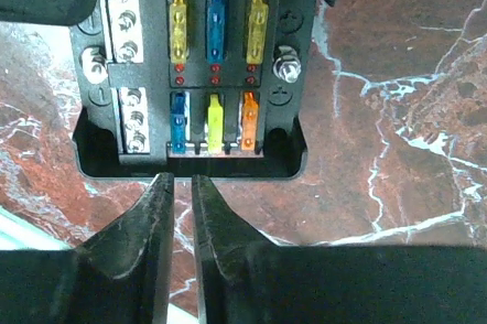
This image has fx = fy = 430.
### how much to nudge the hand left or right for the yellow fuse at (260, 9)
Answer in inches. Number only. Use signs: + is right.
1.1

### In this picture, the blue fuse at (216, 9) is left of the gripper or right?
right

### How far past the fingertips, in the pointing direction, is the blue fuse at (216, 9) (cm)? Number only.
3.3

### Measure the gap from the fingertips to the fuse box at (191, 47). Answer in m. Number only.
0.046

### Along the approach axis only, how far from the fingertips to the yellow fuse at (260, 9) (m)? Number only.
0.033

